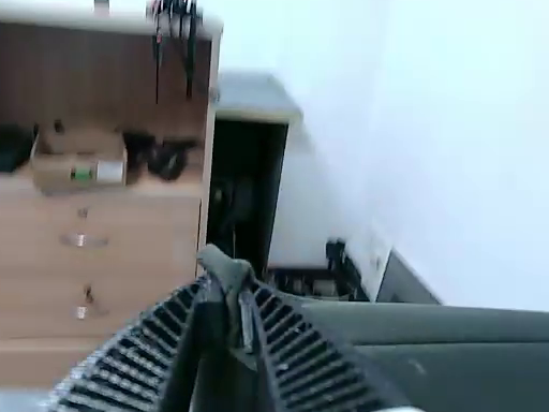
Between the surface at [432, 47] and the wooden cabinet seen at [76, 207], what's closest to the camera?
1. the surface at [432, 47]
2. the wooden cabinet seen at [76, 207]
2. the wooden cabinet seen at [76, 207]
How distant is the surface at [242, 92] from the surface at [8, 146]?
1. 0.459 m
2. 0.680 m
2. 0.680 m
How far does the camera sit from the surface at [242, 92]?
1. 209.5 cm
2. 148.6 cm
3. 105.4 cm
2. 148.6 cm
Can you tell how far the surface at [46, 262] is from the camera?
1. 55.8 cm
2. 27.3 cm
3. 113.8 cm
3. 113.8 cm
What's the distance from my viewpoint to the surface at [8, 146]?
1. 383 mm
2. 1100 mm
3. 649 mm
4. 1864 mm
2. 1100 mm
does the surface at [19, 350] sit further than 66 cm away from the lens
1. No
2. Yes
2. Yes
